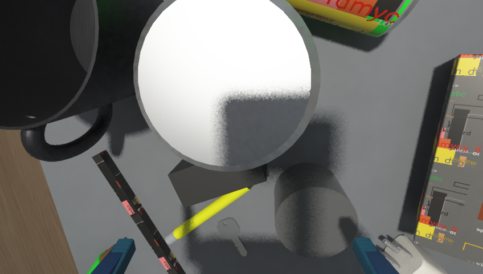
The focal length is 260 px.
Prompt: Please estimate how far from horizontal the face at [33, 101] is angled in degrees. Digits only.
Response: 87

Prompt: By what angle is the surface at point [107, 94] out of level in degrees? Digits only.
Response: 88

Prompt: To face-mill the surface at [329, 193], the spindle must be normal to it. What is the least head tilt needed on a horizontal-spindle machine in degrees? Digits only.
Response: 90

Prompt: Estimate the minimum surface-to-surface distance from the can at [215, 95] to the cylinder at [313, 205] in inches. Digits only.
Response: 2

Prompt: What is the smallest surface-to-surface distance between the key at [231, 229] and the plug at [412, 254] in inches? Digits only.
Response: 4

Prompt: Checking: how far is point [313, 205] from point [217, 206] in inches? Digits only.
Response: 3

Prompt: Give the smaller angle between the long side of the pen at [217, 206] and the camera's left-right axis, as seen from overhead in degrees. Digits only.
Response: 39

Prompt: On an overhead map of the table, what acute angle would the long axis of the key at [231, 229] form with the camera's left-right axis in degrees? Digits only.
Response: 61

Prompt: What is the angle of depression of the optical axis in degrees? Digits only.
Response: 74

